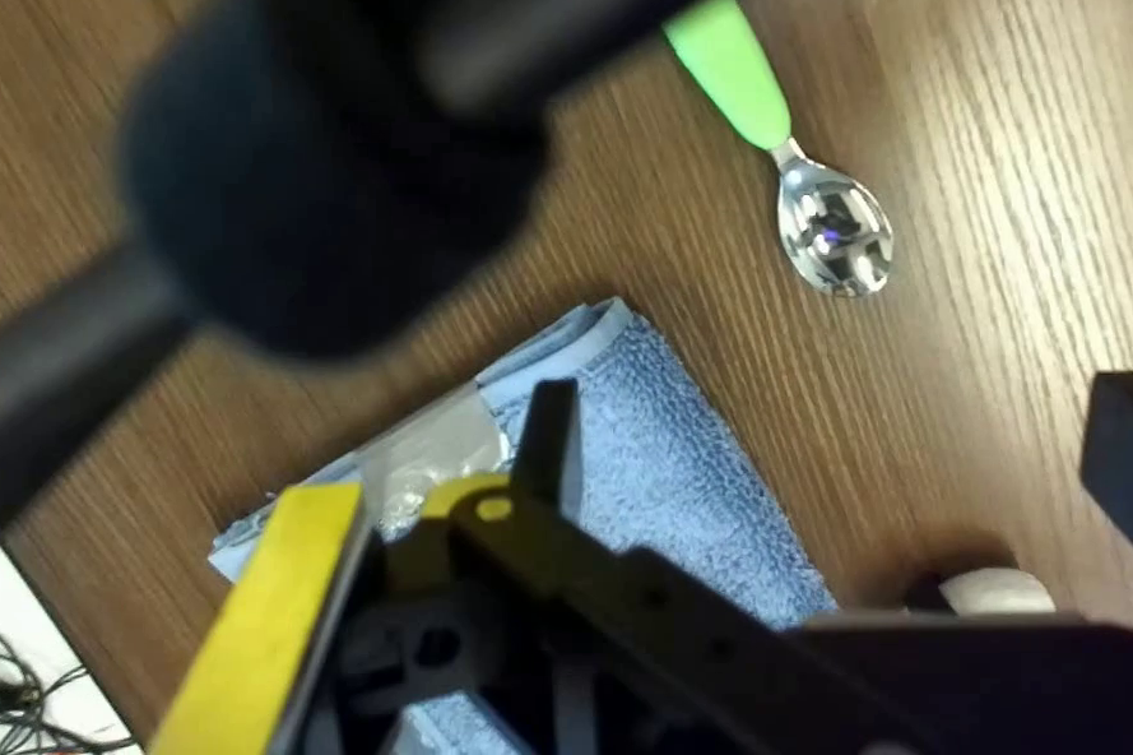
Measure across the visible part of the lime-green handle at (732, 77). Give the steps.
Physical size ≈ 2.0 cm
Edges: (706, 93), (766, 57)
Size in pixels = sqrt((766 - 706)^2 + (93 - 57)^2) = 70 px
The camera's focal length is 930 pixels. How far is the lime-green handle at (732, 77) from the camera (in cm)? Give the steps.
Depth = focal length * physical size / size in pixels = 930 * 2.0 / 70 = 26.6 cm
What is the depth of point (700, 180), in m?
0.28
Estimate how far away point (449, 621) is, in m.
0.11
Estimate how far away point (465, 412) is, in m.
0.28
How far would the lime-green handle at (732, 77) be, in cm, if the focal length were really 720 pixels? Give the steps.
Depth = focal length * physical size / size in pixels = 720 * 2.0 / 70 = 20.6 cm
